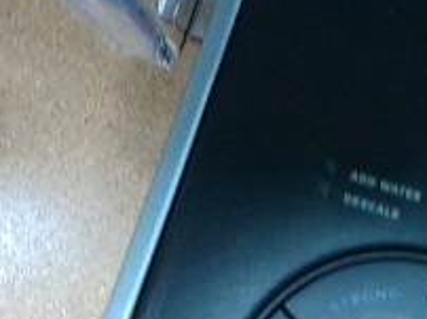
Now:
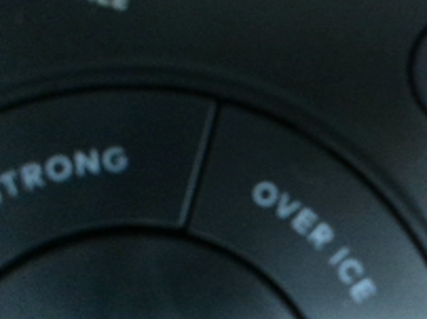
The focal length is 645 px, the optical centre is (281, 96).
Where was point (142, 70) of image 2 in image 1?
[406, 249]
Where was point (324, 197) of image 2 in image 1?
out of view
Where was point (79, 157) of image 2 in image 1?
[377, 291]
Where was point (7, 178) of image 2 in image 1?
[344, 300]
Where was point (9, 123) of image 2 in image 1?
[345, 272]
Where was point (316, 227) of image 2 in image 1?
out of view
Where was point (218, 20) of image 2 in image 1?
out of view
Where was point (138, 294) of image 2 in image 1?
out of view
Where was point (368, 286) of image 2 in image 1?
out of view
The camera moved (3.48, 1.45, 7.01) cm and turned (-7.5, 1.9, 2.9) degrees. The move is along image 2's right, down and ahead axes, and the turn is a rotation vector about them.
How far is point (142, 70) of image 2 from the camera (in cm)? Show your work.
In image 1: (406, 249)
Lens distortion: small
Corrected for the turn = (406, 249) rotated by (7.5, -1.9, -2.9) degrees = (387, 156)
Disparity in x = 387 - 142 = 245 px
Pixels from centre = 387 - 281 = 106 px
Depth = (focal length * move right - pixels from centre * move ahead) / disparity = (645 * 3.48 - 106 * 7.01) / 245 = (2244.6 - 743.06) / 245 = 1501.54 / 245 = 6.1 cm
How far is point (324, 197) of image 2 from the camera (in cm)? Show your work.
In image 1: out of view, so can't triangulate
Depth ≈ 6.3 cm
